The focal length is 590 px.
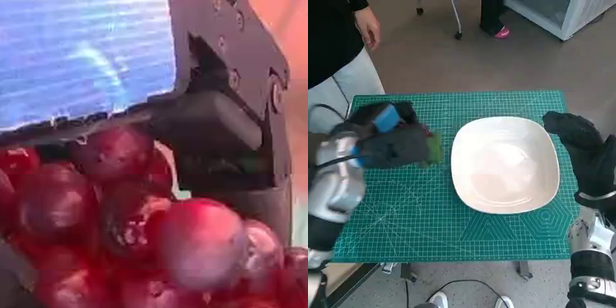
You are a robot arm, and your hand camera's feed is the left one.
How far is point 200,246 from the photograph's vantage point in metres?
0.088

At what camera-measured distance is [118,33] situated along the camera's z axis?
72 millimetres

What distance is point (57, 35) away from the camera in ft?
0.216

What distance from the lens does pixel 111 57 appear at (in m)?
0.071

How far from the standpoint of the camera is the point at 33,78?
0.210 feet

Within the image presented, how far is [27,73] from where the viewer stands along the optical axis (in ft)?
0.208

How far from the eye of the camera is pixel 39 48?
0.064m

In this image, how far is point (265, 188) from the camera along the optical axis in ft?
0.384
